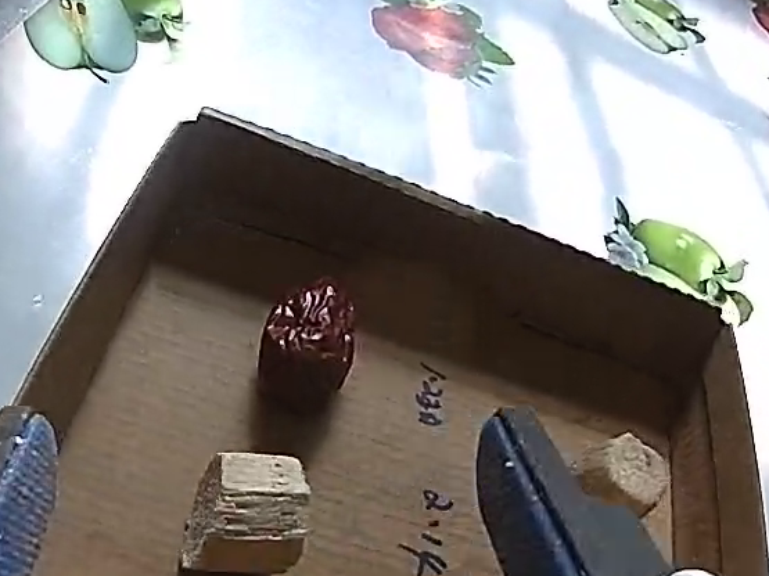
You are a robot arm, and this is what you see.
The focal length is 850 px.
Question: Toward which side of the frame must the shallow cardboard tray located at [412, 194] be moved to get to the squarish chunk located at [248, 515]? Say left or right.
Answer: left

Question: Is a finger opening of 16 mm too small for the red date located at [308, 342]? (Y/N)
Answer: Y

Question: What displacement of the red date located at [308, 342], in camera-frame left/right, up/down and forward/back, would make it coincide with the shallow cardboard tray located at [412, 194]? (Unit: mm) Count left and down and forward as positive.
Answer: (-34, -40, +37)

